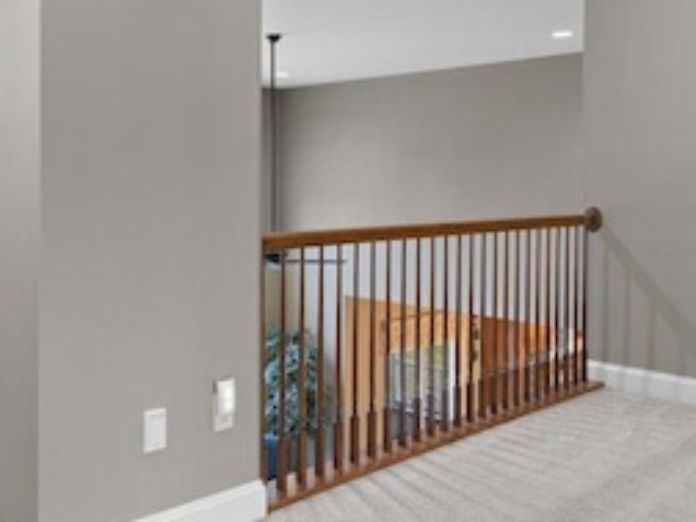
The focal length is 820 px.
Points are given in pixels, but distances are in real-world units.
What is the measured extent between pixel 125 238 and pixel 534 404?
2.62 metres

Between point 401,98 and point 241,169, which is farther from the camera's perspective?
point 401,98

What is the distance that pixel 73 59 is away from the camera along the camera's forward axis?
82.8 inches

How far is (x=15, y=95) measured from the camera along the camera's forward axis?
7.01ft

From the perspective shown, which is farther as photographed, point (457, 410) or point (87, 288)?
point (457, 410)

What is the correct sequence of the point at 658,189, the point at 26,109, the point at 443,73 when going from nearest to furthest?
the point at 26,109 < the point at 658,189 < the point at 443,73

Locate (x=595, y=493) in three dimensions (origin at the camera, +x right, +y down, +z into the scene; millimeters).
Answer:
(824, 787, 3209)

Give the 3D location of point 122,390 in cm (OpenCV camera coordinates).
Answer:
(-65, 37, 232)

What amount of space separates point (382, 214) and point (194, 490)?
7852 millimetres

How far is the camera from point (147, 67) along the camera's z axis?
2301 mm

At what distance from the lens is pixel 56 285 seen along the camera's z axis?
2122mm

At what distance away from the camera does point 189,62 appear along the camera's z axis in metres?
2.42

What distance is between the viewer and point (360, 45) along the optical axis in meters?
7.65

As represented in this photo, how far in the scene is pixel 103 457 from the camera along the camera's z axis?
7.52 feet

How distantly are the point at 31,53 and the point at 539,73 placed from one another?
7.48 m

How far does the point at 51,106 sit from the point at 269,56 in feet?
20.9

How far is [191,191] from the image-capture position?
246cm

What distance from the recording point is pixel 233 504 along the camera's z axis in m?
2.66

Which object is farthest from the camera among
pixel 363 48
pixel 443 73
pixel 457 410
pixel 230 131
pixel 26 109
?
pixel 443 73

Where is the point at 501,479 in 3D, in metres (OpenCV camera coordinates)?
(0.53, 0.78, 3.31)

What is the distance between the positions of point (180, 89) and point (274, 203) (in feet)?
29.5

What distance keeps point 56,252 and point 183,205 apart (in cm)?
45

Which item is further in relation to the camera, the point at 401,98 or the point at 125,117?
the point at 401,98
